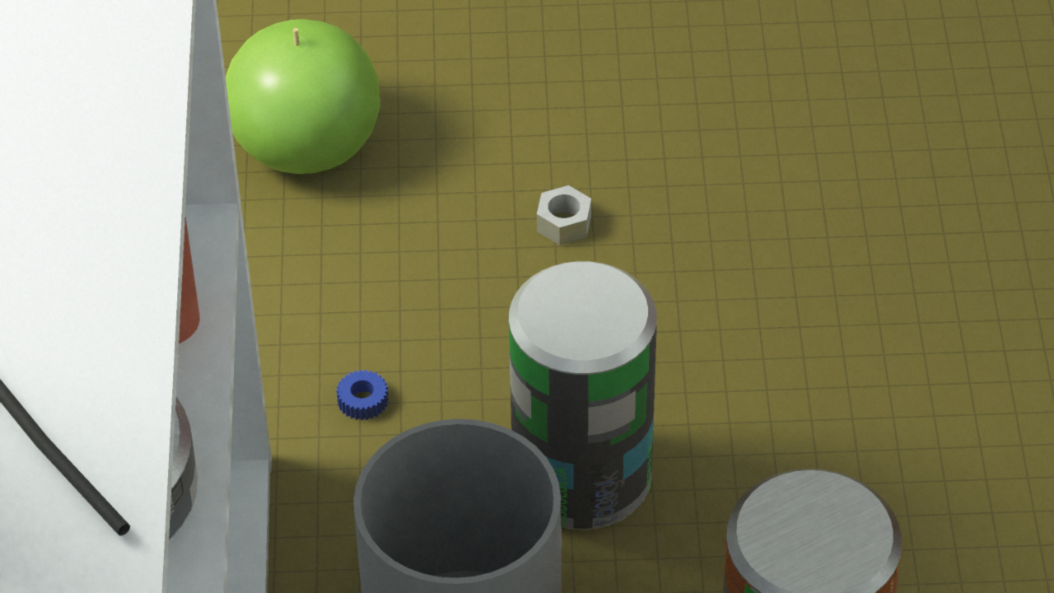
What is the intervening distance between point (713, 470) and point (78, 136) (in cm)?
45.9

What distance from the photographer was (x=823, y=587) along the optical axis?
1.244 metres

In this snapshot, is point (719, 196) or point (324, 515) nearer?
point (324, 515)

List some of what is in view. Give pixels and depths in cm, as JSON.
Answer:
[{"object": "nut", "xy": [563, 204], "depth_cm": 153.2}, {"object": "can", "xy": [586, 385], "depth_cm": 131.8}]

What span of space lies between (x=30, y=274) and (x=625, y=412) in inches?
15.34

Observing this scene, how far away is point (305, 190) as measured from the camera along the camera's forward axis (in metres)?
1.549

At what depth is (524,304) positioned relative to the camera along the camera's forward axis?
1.333m

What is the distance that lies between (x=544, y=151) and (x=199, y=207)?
32.0 cm

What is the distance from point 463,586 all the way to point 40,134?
294 mm

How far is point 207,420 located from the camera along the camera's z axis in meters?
1.206

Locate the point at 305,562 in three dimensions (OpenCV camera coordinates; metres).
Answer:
(-0.103, 0.123, 1.392)

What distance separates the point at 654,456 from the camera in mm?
1430

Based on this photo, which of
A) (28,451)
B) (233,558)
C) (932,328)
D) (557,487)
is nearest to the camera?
(28,451)

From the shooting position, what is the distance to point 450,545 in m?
1.367

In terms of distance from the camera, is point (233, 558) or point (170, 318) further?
point (233, 558)

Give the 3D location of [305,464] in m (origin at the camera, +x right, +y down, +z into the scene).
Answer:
(-0.106, 0.080, 1.430)

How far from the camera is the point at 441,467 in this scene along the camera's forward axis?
1323 millimetres

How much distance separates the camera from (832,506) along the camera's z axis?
127.2 cm
